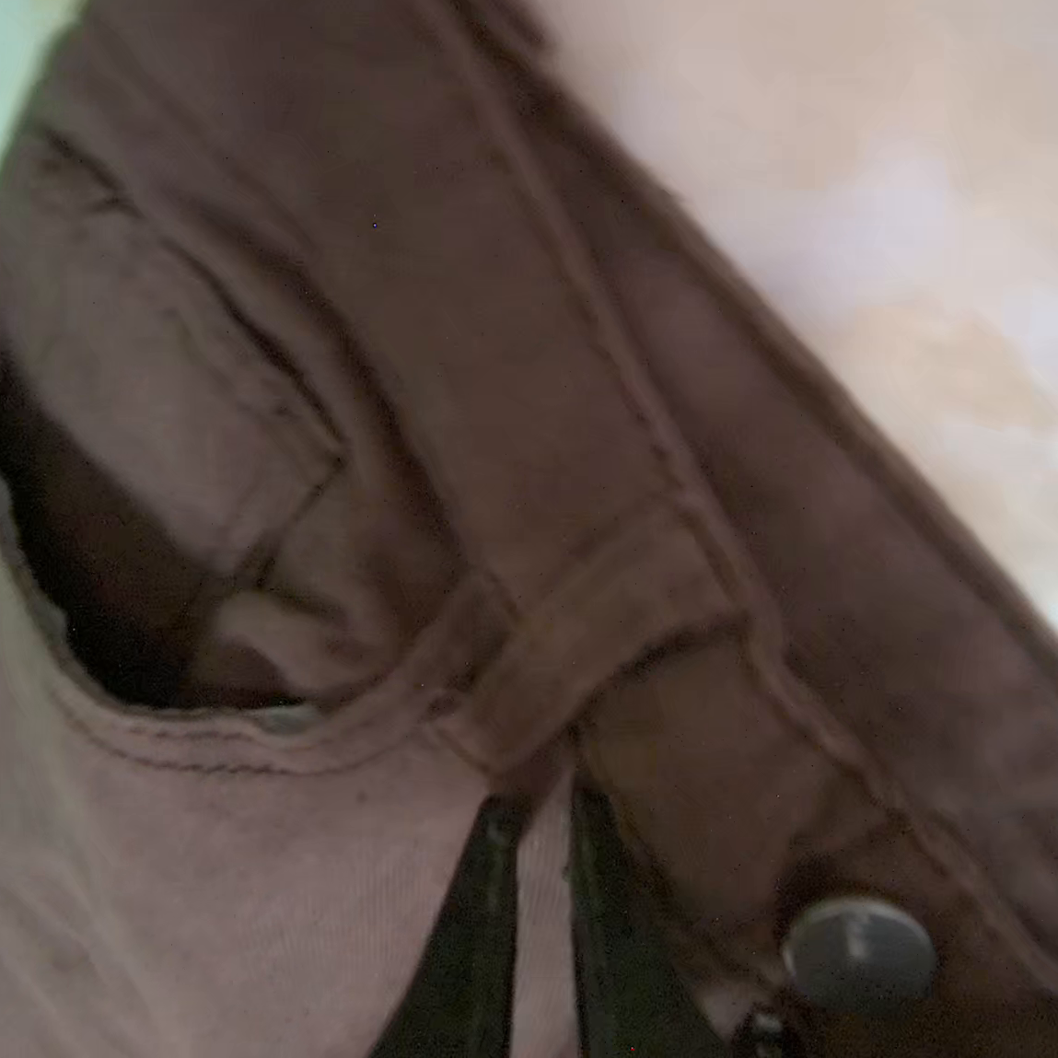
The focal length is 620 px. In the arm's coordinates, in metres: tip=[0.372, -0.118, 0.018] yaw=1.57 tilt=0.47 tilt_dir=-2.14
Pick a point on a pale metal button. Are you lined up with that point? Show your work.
Pale metal button: pixel (866, 929)
Going straight down, the gripper lands at: (540, 850)
Gap right in the image ≈ 0.044 m
Gap up in the image ≈ 0.005 m (measured parallel to the ground, though from here the point appears below the landing spot)
Image right, in the arm's axes = (cos(yaw), sin(yaw)) = (cos(1.57), sin(1.57)) = (0.001, 1.000)
Image up, in the arm's axes = (-sin(yaw), cos(yaw)) = (-1.000, 0.001)
Move = gap right × image right + gap up × image up = 0.044 × (0.001, 1.000) + 0.005 × (-1.000, 0.001) = (-0.005, 0.044) m
New position = tip + move = (0.372, -0.118) + (-0.005, 0.044) = (0.367, -0.074) m
Distance to move = √((-0.005)² + 0.044²) = 0.044 m
Lined up (within 0.02 m)? 0.044 ≥ 0.02, so no
